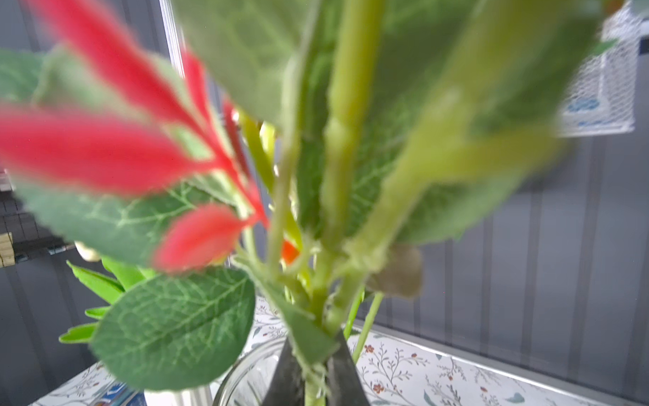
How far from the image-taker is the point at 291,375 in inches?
2.66

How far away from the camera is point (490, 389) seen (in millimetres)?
377

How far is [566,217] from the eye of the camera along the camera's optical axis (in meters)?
0.335

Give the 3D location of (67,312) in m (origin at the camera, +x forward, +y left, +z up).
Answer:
(0.479, 0.531, -0.210)

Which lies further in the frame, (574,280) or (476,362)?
(476,362)

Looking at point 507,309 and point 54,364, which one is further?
point 54,364

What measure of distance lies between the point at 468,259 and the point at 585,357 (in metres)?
0.183

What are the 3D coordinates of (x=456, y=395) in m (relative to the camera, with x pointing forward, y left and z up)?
(0.374, -0.200, -0.272)

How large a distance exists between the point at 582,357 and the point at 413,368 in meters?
0.234

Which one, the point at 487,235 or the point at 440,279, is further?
the point at 440,279

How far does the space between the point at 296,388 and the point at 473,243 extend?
41.9 centimetres

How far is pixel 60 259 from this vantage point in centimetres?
46.7

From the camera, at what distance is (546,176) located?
338mm

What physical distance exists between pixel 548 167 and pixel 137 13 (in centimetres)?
87.5

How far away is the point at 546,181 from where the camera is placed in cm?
33.9

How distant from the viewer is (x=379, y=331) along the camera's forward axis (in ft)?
1.671

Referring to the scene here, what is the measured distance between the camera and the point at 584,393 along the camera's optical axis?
0.357 metres

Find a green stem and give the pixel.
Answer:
(314, 373)
